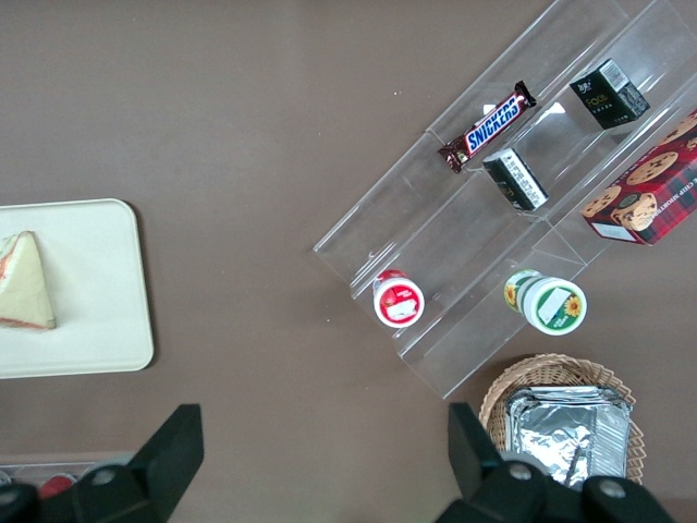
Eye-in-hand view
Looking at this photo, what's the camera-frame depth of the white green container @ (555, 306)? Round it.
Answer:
39 cm
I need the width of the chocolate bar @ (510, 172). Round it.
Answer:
4 cm
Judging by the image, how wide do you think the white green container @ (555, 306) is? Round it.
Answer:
5 cm
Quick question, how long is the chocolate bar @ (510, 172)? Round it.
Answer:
7 cm
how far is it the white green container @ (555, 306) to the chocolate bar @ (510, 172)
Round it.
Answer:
14 cm
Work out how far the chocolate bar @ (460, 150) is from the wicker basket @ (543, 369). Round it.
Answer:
36 cm
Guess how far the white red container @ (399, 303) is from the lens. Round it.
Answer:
43 cm
